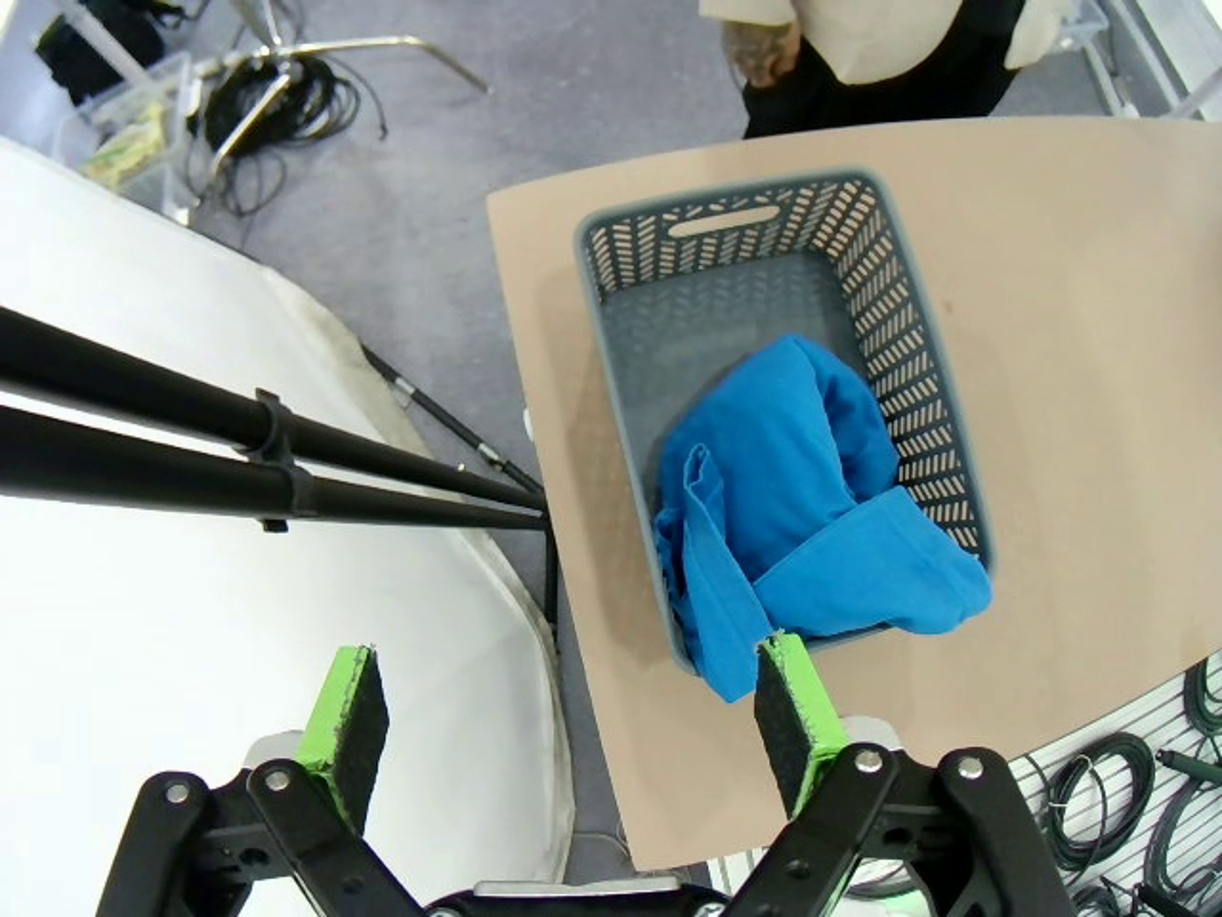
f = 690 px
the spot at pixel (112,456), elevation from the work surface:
36.1 cm
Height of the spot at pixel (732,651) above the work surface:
14.8 cm
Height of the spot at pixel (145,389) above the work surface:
33.4 cm
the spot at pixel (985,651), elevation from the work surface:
0.0 cm
